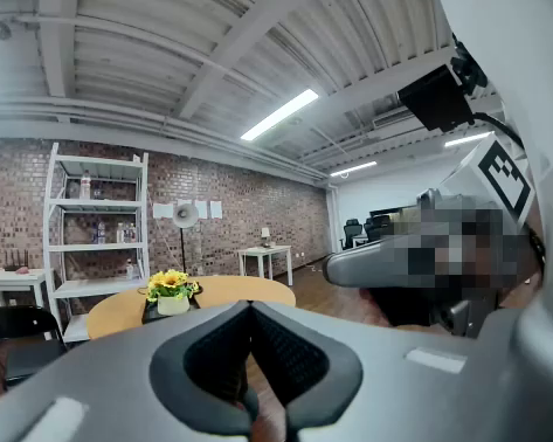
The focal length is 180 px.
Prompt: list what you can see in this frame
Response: A gripper, a round wooden table, a pot of yellow flowers, white metal shelves with bottles, a small white table, office chairs and ceiling lights.

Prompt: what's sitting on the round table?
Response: A light-coloured pot of yellow flowers is on the round table.

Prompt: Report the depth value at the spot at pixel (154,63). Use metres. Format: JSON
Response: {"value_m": 1.23}

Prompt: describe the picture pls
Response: It's a wide-angle wrist view of a room with a brick wall and exposed ceiling, with a gripper in the foreground facing a round table.

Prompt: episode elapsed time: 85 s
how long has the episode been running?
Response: It has been running for 85 s.

